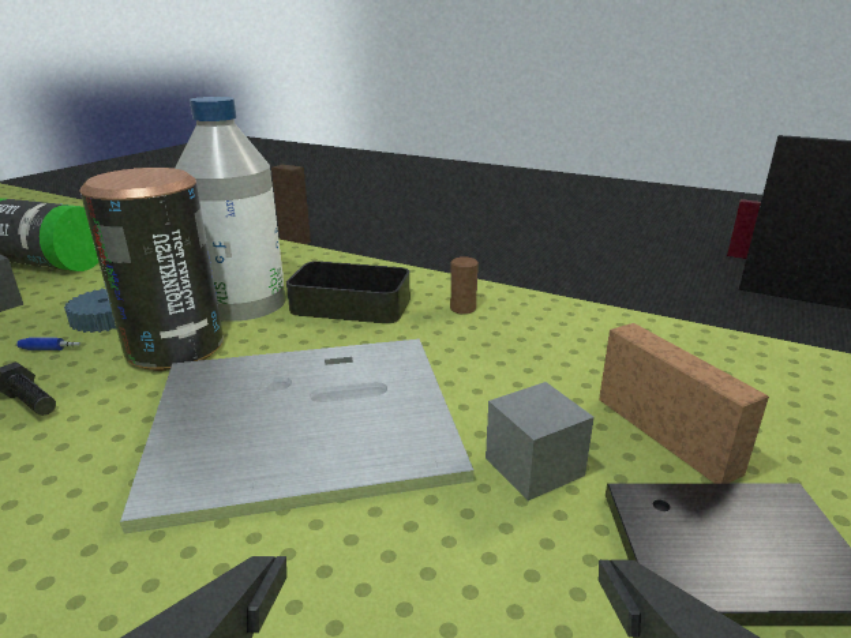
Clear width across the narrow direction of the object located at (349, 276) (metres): 0.051
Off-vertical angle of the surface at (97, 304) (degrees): 88
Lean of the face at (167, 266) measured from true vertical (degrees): 0
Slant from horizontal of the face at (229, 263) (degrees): 90
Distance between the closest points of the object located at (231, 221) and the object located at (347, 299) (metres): 0.009
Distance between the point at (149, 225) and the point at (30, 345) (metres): 0.150
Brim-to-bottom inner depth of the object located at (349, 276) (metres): 0.024
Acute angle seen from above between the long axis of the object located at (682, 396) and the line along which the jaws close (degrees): 61
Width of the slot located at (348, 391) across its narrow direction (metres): 0.016
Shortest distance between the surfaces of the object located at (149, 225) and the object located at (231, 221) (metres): 0.016
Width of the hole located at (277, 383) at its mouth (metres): 0.017
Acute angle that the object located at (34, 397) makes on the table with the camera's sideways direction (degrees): 39
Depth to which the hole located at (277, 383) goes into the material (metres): 0.004
